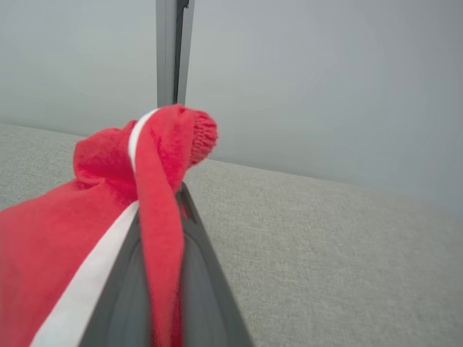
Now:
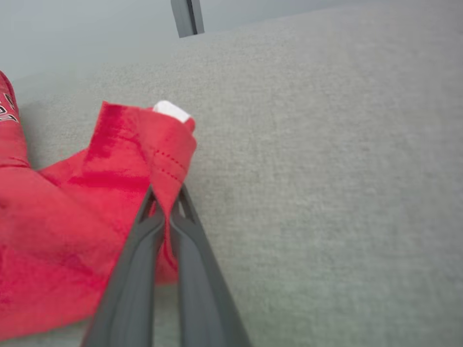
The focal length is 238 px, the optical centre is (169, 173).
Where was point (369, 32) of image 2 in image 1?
[338, 279]
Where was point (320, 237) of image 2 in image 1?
out of view
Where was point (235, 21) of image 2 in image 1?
[216, 116]
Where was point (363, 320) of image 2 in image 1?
out of view
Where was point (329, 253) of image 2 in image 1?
out of view
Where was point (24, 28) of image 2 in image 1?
out of view
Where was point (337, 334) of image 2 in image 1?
out of view
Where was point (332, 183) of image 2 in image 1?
out of view
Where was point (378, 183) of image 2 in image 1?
out of view
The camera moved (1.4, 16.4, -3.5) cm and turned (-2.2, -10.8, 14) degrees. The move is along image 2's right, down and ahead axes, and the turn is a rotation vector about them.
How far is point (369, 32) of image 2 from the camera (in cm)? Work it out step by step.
Match in image 1: (338, 279)
Lens distortion: too large to triangulate
Depth by eye: about 19.9 cm
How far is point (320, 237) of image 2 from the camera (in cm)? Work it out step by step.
Match in image 1: out of view, so can't triangulate
Depth by eye: about 10.7 cm
